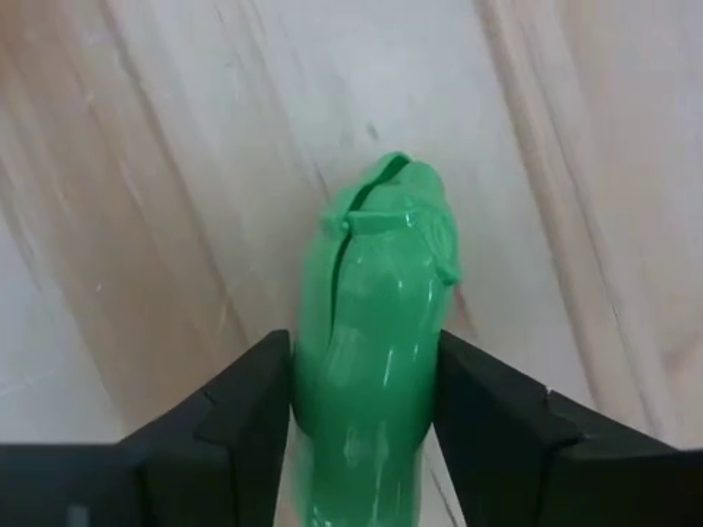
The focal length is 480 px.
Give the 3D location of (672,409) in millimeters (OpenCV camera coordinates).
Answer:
(84, 38, 130)

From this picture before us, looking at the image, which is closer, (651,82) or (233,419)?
(233,419)

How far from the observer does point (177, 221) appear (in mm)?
106

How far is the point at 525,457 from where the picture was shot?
0.217 feet

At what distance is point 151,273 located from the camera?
10.6cm

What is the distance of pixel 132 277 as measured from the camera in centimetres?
10.5

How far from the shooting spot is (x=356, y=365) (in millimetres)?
83

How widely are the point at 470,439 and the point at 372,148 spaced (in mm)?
65

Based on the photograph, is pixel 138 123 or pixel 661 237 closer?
pixel 138 123

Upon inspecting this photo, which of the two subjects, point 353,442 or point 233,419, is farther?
point 353,442

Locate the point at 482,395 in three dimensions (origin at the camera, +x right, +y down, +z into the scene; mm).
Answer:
(21, 21, 78)

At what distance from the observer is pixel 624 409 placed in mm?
128

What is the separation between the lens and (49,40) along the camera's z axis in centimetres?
9.8

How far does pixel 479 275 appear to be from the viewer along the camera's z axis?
0.12 m

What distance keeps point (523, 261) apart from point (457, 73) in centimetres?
4.7

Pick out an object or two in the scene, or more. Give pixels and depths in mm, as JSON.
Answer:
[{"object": "green toy vegetable", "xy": [374, 330], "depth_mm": 82}]

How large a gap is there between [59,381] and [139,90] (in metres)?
0.07

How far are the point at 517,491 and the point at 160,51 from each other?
10.7cm
